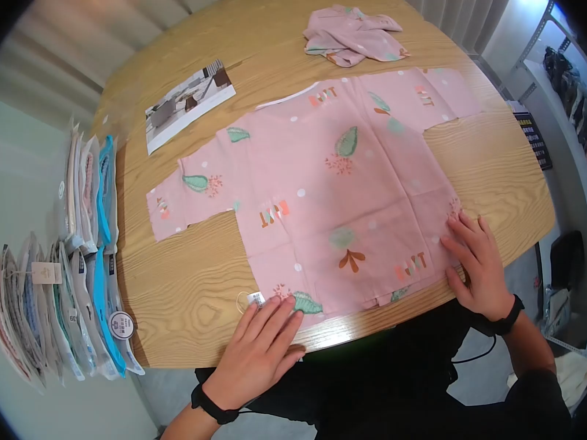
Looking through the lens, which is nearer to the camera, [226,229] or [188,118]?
[226,229]

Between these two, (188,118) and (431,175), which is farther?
(188,118)

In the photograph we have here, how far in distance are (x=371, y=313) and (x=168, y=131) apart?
1.701 ft

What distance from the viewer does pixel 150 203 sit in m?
0.388

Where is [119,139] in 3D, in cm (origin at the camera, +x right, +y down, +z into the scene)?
(-48.7, -23.2, 46.6)

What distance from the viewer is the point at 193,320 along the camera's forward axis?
1.090ft

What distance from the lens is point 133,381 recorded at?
1080mm

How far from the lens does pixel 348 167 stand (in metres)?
0.317

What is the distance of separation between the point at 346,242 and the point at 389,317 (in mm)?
125

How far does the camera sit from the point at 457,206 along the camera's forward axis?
0.888 feet

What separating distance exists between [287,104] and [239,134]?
99 mm

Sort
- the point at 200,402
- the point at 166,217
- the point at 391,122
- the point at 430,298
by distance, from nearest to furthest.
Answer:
1. the point at 200,402
2. the point at 430,298
3. the point at 391,122
4. the point at 166,217

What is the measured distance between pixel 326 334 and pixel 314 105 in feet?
1.184

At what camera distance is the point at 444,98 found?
0.981 ft

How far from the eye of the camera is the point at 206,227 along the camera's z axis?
35.1 centimetres

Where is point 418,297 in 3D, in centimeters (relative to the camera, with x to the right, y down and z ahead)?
(17.7, 10.7, 26.9)

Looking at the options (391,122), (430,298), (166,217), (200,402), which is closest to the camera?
(200,402)

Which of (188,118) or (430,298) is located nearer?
(430,298)

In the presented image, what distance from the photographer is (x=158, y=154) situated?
1.348 ft

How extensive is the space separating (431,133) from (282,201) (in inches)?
10.48

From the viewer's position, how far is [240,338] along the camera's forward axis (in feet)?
0.850

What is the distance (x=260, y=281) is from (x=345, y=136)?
0.253 meters

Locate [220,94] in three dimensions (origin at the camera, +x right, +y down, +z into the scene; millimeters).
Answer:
(-152, -262, 400)
